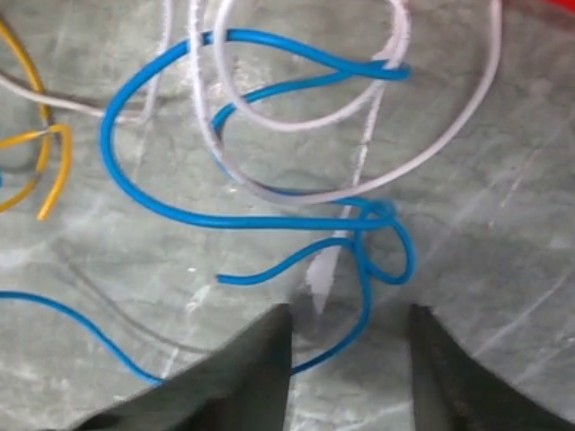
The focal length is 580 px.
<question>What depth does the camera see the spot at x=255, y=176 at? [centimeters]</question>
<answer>14.0 cm from the camera.</answer>
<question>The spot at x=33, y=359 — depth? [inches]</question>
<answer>Its depth is about 7.1 in.</answer>
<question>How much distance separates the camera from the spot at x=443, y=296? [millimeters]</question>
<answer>142 mm, roughly.</answer>
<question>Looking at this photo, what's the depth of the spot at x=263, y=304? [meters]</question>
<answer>Estimated at 0.154 m.</answer>
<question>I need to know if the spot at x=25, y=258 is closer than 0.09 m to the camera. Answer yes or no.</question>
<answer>no</answer>
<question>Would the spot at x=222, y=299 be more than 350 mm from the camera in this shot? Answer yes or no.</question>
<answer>no</answer>
